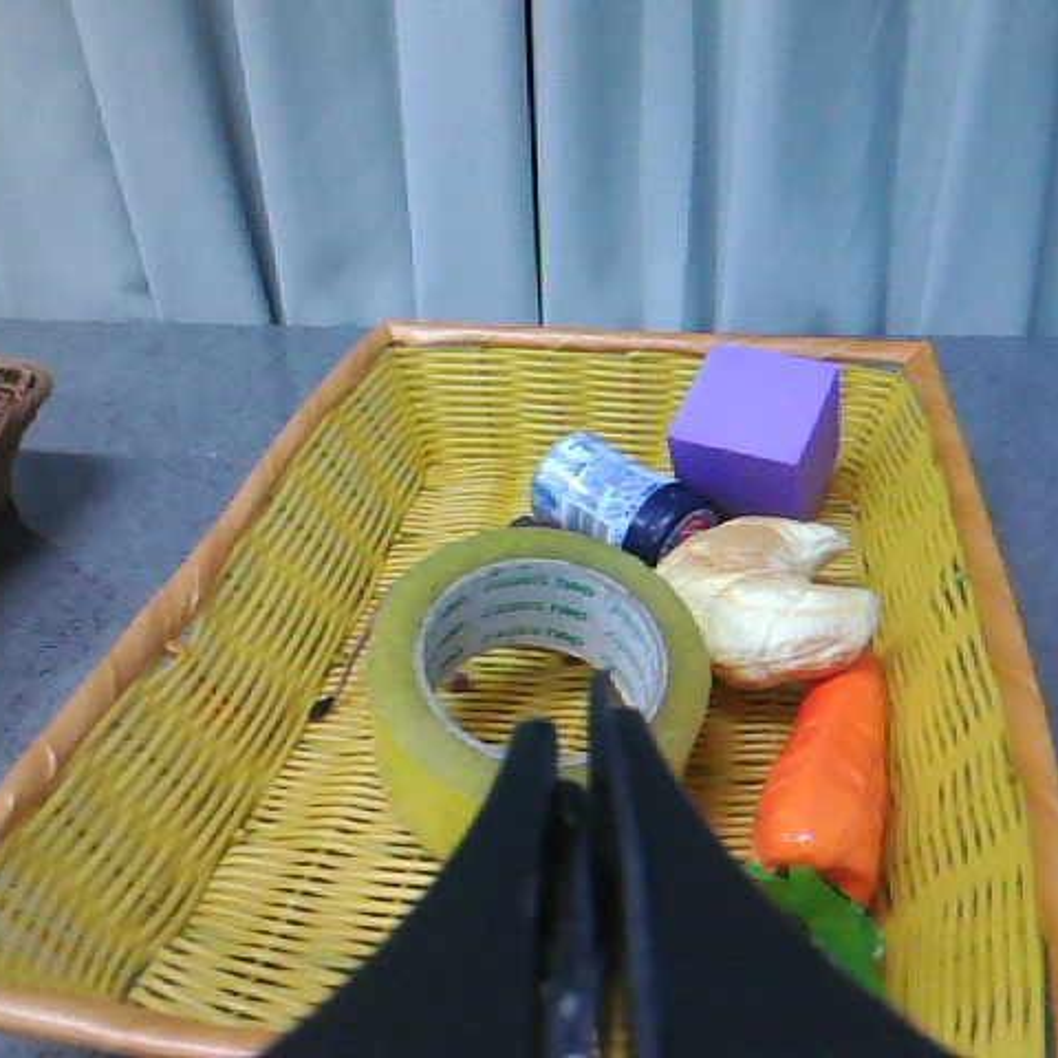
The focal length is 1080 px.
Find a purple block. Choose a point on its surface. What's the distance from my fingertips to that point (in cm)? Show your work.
Where the fingertips would meet: pixel (589, 801), depth: about 11.7 cm
Purple block: pixel (754, 430), depth: about 47.2 cm
Forward = object depth - fingertip depth = 47.2 - 11.7 = 35.5 cm
Right of the fingertips: about 8.1 cm
Down from the fingertips: about -6.4 cm
Distance = sqrt(forward^2 + right^2 + down^2) = sqrt(35.5^2 + 8.1^2 + (-6.4)^2) = 37.0 cm
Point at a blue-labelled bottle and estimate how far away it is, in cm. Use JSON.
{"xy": [613, 492], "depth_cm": 47.3}
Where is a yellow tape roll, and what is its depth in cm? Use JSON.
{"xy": [536, 664], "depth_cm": 44.8}
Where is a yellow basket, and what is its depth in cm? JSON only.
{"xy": [197, 728], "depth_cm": 37.5}
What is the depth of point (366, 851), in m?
0.36
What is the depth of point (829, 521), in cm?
52.1
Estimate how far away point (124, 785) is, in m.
0.34
